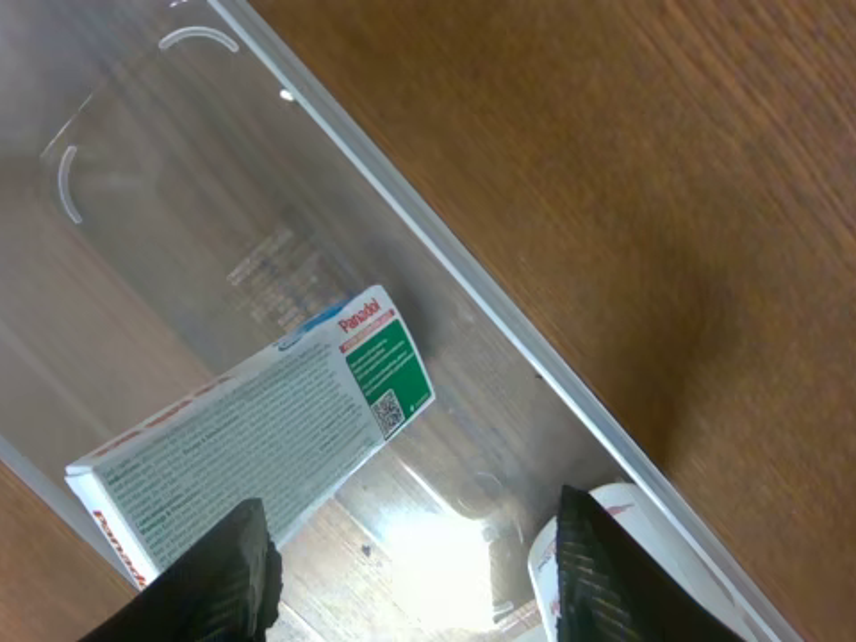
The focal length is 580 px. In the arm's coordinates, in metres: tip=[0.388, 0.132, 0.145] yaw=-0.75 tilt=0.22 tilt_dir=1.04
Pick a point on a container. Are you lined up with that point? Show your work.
Container: at (113, 197)
Where the gripper would land: (404, 351)
Offset right in the picture ≈ -0.125 m
Offset up in the picture ≈ 0.052 m
Picture right, in the arm's axes = (cos(yaw), sin(yaw)) = (cos(-0.75), sin(-0.75)) = (0.732, -0.682)
Picture up, in the arm's axes = (-sin(yaw), cos(yaw)) = (0.682, 0.732)
Move = offset right × picture right + offset up × picture up = -0.125 × (0.732, -0.682) + 0.052 × (0.682, 0.732) = (-0.056, 0.123) m
Target = tip + move = (0.388, 0.132) + (-0.056, 0.123) = (0.332, 0.255) m
Length of the move = √((-0.056)² + 0.123²) = 0.135 m
Lined up (within 0.02 m)? 0.135 ≥ 0.02, so no
